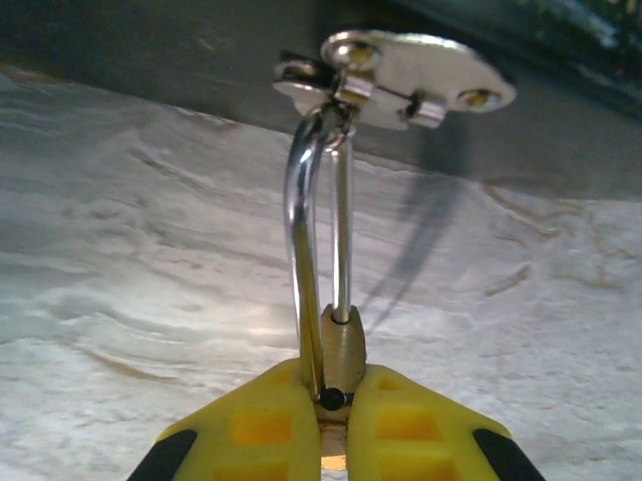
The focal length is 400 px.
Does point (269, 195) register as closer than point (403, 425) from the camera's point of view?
No

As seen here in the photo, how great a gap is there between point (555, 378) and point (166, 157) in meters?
0.179

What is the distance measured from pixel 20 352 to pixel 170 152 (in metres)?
0.064

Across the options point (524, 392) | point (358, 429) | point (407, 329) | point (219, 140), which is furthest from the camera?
point (524, 392)

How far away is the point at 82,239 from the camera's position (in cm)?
10.1

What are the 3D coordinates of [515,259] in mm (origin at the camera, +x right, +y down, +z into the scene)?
(74, 7, 154)

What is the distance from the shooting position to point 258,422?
7.1 cm

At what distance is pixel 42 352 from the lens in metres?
0.101

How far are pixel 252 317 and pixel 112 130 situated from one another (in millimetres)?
64

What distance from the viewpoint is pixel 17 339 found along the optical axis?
99 mm

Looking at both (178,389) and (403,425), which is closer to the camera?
(403,425)

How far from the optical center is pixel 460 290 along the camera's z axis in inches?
5.76

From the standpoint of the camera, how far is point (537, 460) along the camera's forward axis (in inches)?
6.89

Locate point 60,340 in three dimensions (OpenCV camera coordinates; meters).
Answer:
(-0.070, 0.026, 0.102)

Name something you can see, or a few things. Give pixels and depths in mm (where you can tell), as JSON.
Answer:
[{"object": "padlock", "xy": [344, 341], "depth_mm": 87}, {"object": "metal hasp", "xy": [401, 80]}]

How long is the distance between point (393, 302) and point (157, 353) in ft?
0.251

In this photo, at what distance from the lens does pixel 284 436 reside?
6.9 centimetres

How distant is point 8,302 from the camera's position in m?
0.097
